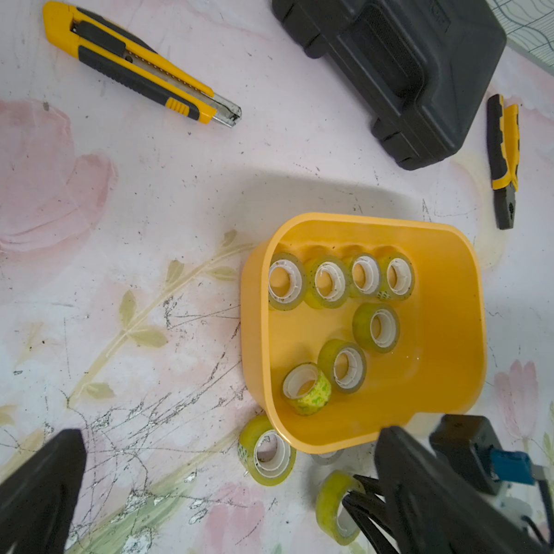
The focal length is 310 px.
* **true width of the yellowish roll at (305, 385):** 4 cm
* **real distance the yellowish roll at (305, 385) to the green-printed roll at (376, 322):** 11 cm
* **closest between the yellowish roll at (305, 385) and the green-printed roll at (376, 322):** the yellowish roll
